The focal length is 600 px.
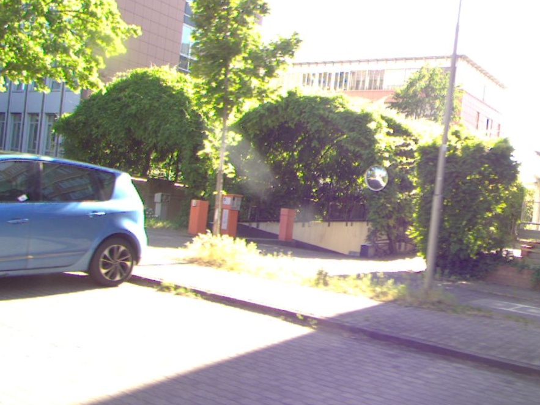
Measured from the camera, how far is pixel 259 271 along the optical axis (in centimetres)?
1080

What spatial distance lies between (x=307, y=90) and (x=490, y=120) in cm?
4039

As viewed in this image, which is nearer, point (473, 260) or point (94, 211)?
point (94, 211)

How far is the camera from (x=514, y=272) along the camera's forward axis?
508 inches

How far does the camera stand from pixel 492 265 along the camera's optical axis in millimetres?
13230

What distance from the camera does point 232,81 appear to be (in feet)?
37.8

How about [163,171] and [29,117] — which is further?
[29,117]

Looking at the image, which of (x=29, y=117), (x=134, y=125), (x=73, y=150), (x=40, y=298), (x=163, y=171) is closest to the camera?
(x=40, y=298)

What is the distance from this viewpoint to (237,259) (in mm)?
10954

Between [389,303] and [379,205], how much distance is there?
10420 millimetres

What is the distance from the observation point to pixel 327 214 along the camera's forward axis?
3337 centimetres

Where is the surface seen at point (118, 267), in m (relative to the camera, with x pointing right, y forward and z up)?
(-2.00, 8.66, -0.86)

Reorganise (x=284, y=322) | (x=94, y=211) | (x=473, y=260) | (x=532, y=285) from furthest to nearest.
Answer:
(x=473, y=260) > (x=532, y=285) > (x=94, y=211) > (x=284, y=322)

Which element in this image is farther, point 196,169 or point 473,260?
point 196,169

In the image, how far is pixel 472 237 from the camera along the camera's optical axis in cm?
1320

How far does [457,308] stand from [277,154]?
17066 millimetres

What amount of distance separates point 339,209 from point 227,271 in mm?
19643

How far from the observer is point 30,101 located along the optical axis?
130 feet

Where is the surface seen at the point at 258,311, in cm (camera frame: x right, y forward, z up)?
(-11, 756, -130)

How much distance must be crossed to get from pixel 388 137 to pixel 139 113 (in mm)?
10579

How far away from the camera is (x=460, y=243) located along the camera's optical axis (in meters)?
13.4

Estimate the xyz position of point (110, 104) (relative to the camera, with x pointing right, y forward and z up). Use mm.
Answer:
(-6553, 27313, 3954)

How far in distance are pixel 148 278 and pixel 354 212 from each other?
81.3ft
